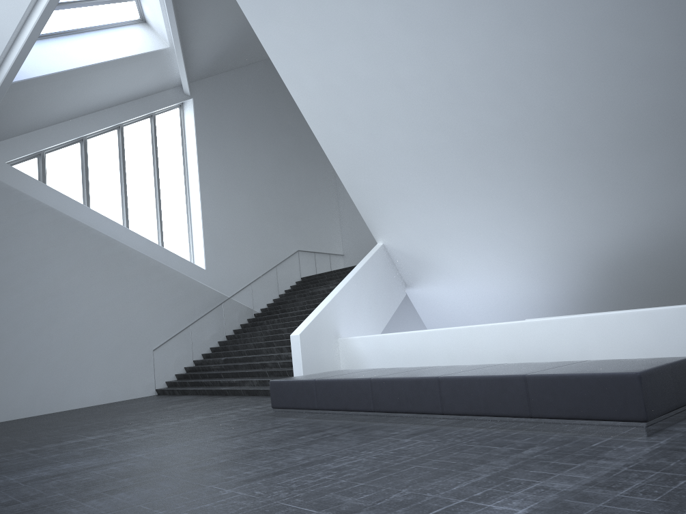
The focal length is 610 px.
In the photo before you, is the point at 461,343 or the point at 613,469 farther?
the point at 461,343

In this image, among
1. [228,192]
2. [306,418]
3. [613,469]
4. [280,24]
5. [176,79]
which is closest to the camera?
[613,469]

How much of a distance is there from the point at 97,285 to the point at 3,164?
378cm

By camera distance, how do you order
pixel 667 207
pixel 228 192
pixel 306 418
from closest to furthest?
pixel 306 418 → pixel 667 207 → pixel 228 192

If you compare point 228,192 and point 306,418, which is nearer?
point 306,418

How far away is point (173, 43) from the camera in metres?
16.8

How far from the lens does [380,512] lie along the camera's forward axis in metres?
3.94

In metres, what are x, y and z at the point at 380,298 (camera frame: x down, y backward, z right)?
(1.17, -17.07, 1.06)

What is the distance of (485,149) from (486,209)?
2.00m

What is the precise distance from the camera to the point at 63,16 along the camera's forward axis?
14530mm

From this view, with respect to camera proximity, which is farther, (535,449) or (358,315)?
(358,315)

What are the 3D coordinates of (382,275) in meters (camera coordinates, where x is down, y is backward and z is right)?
(0.53, -17.49, 1.14)

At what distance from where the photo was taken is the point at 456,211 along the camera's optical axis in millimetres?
14437

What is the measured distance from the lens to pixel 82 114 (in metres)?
16.6

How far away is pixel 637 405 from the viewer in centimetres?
537

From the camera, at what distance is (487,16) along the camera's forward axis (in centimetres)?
951

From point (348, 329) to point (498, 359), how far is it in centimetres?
472

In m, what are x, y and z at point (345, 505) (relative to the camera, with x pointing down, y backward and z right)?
(1.72, -4.19, 0.02)

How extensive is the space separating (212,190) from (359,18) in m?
10.9

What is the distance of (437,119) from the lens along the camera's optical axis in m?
12.1

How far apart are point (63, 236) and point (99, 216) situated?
1260 millimetres

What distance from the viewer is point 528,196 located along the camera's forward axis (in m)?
12.5

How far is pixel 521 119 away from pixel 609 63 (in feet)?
6.75
